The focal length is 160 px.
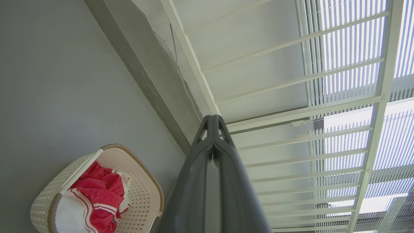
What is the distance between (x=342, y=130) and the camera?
951mm

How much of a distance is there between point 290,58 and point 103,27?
0.958 m

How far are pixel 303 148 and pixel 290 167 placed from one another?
20.3 centimetres

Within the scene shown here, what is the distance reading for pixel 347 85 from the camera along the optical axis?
2.679 feet

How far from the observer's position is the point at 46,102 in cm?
39.5

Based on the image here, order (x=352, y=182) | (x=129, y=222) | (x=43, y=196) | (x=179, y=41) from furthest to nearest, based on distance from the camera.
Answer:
(x=352, y=182) > (x=179, y=41) > (x=129, y=222) > (x=43, y=196)

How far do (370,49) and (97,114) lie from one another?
47.01 inches

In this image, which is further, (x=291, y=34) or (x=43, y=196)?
(x=291, y=34)

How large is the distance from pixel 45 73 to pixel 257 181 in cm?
139.8

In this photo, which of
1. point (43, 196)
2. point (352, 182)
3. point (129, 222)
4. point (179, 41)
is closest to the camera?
point (43, 196)

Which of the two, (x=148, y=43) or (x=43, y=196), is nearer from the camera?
(x=43, y=196)

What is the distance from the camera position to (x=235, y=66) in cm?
100.5

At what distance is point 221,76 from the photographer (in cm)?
106.3

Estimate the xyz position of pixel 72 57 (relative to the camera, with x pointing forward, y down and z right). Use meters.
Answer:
(0.481, -0.171, -0.422)

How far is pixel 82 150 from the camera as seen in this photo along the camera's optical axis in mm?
450

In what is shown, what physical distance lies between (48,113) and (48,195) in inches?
8.58

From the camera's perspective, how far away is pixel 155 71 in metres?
0.752

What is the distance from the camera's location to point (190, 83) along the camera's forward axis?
1033mm

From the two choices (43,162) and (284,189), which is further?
(284,189)

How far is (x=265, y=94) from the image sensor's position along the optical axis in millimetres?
1061

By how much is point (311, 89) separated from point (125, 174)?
0.975 metres

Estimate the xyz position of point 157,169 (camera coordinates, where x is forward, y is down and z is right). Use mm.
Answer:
(720, 261, -224)

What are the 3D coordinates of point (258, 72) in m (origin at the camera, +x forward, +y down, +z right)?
(1.011, -0.251, 0.331)
